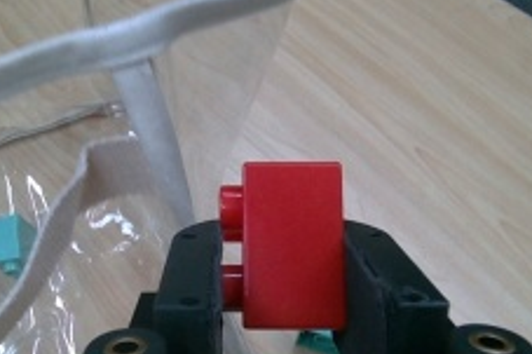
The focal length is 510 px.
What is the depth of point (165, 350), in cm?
6.7
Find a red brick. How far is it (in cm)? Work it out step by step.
Pixel: (291, 244)
Endpoints: (283, 162), (283, 329)
Apparent size = 329 - 162 = 167 px
Actual size ≈ 3.2 cm
Distance from the camera = focal length · actual size / apparent size = 510 · 3.2 / 167 = 9.8 cm
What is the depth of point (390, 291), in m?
0.075
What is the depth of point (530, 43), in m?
0.413
